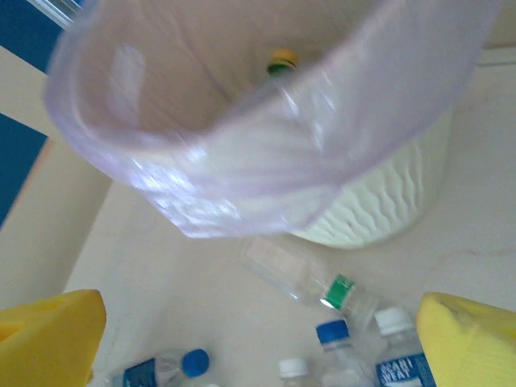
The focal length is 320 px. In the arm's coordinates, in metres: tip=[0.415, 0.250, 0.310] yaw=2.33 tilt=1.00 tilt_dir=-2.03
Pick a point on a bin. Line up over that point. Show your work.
Bin: pixel (378, 201)
Spot straight below the gripper: (388, 332)
Gap right in the picture ~ 0.021 m (measured in the arm's xy plane; from this camera angle, the point appears left of the landing spot)
Gap up in the picture ~ 0.088 m
Picture right, in the arm's axes = (cos(yaw), sin(yaw)) = (cos(2.33), sin(2.33)) = (-0.688, 0.725)
Picture up, in the arm's axes = (-sin(yaw), cos(yaw)) = (-0.725, -0.688)
Move = gap right * picture right + gap up * picture up = 0.021 * (-0.688, 0.725) + 0.088 * (-0.725, -0.688) = (-0.078, -0.045) m
Target = tip + move = (0.415, 0.250) + (-0.078, -0.045) = (0.337, 0.205) m
Length of the move = sqrt((-0.078)**2 + (-0.045)**2) = 0.090 m
Lined up to begin with (within 0.02 m)? 0.090 >= 0.02, so no
